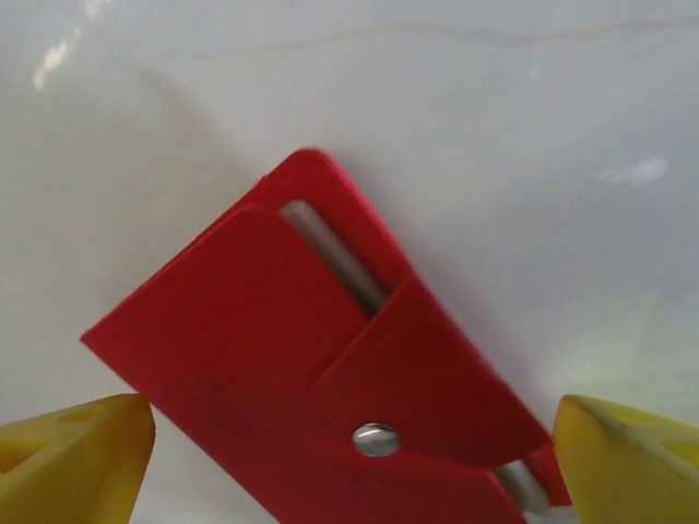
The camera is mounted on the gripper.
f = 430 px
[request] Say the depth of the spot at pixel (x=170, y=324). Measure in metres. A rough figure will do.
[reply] approx. 0.09 metres
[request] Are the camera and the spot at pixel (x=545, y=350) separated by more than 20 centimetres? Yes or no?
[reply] no
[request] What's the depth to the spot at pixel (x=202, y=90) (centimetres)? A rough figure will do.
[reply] approx. 8 centimetres
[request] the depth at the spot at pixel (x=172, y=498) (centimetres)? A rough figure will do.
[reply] approx. 15 centimetres
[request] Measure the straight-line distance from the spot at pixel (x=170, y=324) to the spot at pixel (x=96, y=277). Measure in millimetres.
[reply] approx. 35 millimetres
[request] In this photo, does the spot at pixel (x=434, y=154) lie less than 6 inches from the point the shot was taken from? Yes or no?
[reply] yes
